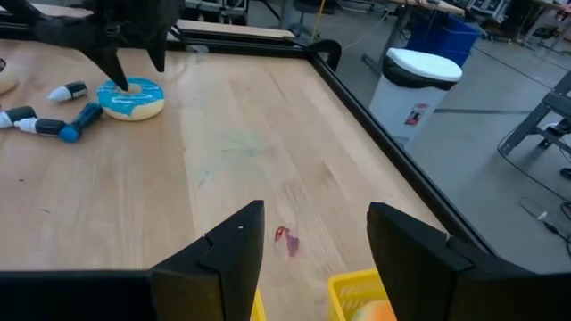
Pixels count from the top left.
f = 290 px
I'm trying to tell which is farther from the camera, the spot at pixel x=223, y=103 or the spot at pixel x=546, y=131. The spot at pixel x=546, y=131.
Estimate the extra distance from the camera to the spot at pixel x=521, y=150 compared with the spot at pixel x=230, y=108. Answer in centimetres. 197.4 cm.
Depth-wise, the spot at pixel x=4, y=150 or the spot at pixel x=484, y=118: which comes first? The spot at pixel x=4, y=150.
Q: distance between the spot at pixel x=393, y=289 and the spot at pixel x=484, y=118 (centimetres)? 331.3 cm.
